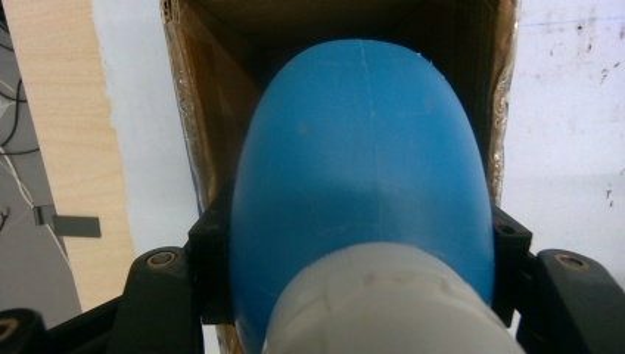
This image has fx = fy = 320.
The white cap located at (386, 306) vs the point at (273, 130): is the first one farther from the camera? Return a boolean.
False
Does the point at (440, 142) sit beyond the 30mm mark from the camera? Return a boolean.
True
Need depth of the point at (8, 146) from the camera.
96.4cm.
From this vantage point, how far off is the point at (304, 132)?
6.9cm.
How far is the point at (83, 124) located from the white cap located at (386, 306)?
33.1cm.
